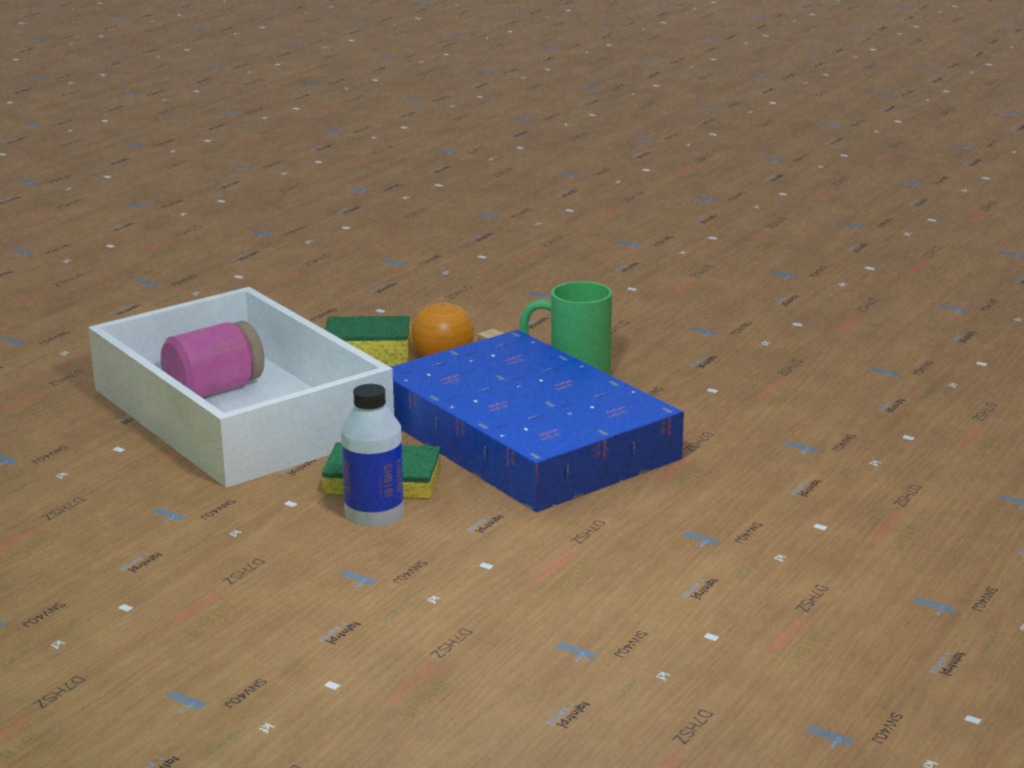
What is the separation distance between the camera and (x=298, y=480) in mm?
1768

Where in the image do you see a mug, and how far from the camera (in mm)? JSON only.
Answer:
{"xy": [578, 321], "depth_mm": 1931}

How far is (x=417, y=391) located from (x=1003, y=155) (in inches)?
52.08

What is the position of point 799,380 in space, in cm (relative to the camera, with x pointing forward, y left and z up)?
(198.4, -32.1, 0.4)

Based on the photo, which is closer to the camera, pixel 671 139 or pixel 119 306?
pixel 119 306

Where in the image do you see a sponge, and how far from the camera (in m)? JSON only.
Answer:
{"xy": [375, 336], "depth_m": 2.008}

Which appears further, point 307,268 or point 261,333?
point 307,268

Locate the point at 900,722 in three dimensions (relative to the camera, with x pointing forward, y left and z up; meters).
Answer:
(1.384, -0.303, -0.264)

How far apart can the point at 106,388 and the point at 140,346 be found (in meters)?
0.07

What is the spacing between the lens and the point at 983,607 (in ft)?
5.05

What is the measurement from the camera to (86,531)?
1.68m

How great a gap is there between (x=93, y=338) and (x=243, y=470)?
0.967ft

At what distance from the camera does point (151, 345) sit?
1989mm

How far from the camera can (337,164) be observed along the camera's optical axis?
2.75 m

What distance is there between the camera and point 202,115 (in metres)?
3.01

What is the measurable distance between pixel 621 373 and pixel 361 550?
480mm

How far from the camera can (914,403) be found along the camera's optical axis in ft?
6.32

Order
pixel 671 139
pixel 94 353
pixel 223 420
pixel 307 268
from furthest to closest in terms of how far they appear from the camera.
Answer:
pixel 671 139 → pixel 307 268 → pixel 94 353 → pixel 223 420

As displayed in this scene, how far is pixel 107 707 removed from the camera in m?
1.41
